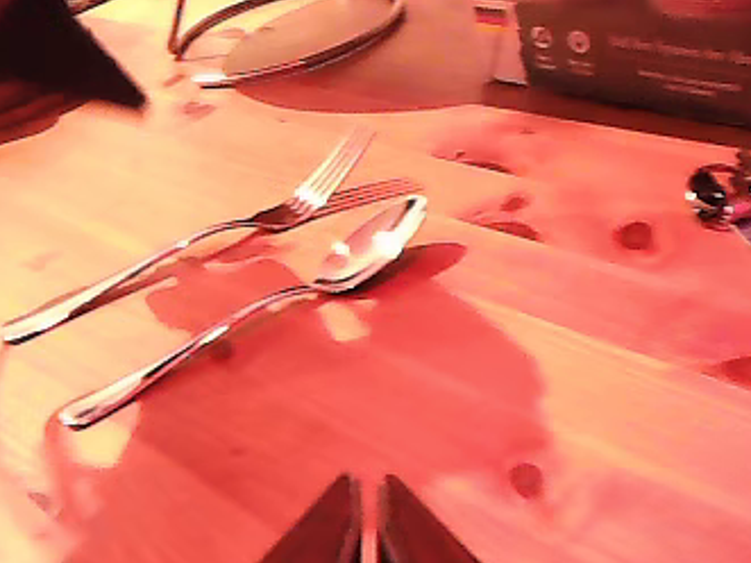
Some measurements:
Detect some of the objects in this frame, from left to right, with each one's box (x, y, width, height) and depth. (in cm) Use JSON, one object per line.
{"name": "metal fork", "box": [2, 129, 370, 216], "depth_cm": 58.4}
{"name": "metal spoon", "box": [59, 195, 368, 234], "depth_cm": 47.7}

